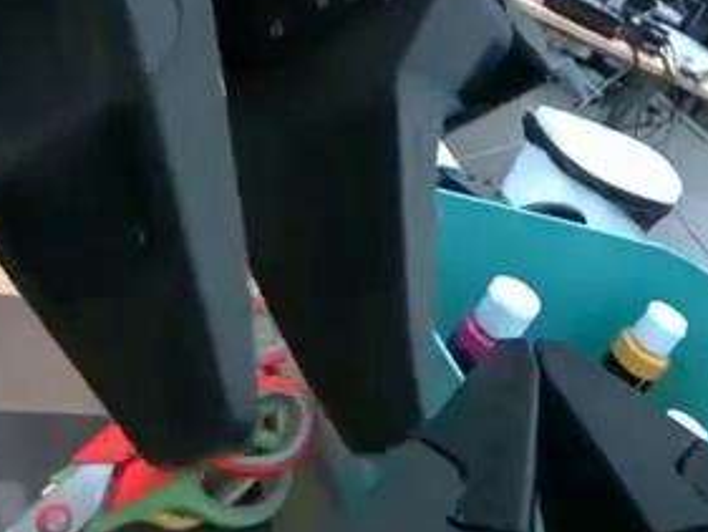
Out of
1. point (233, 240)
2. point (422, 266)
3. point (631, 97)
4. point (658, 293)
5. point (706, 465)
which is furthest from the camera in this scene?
point (631, 97)

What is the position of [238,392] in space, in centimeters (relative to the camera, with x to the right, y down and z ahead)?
(-1.1, 1.3, 8.5)

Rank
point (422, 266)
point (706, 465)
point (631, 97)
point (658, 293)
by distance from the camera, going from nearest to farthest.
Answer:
point (706, 465) < point (422, 266) < point (658, 293) < point (631, 97)

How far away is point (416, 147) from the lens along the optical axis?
127 mm

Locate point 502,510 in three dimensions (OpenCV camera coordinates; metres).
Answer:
(0.011, 0.018, 0.061)

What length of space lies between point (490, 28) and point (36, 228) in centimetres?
9.4

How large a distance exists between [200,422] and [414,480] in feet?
0.08

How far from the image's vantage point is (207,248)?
8.4 centimetres

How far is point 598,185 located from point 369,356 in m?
1.84

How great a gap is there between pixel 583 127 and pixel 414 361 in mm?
2088

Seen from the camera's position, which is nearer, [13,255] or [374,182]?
[13,255]

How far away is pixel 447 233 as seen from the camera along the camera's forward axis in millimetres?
422

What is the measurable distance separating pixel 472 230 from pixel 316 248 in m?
0.31

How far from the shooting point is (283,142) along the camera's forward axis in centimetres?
13.2

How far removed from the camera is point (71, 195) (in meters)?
0.08

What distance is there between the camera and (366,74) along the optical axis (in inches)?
5.07

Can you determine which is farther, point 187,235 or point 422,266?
point 422,266

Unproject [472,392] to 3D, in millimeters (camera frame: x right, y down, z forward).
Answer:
(13, 13, 86)

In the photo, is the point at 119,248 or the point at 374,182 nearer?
the point at 119,248

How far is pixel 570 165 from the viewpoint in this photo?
6.137 feet

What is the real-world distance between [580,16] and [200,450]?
8.467 ft

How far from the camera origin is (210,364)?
0.08 m

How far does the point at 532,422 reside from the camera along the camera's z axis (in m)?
0.08
